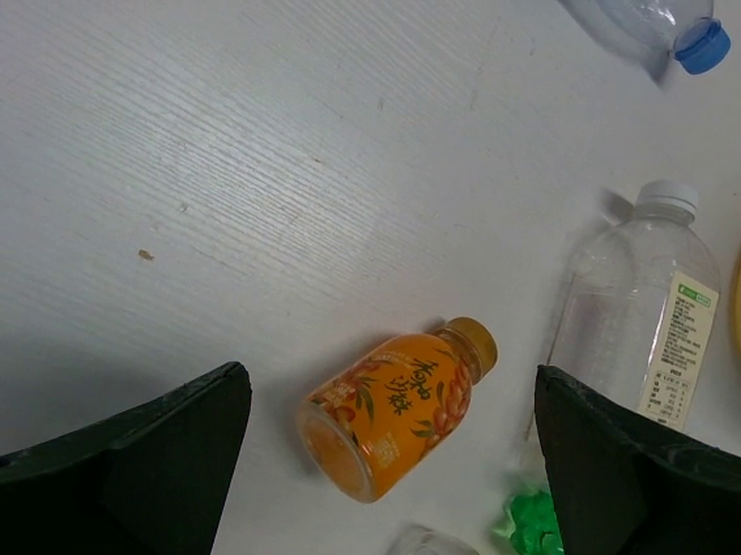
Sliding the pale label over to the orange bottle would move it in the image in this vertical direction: down.
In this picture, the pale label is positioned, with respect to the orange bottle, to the right.
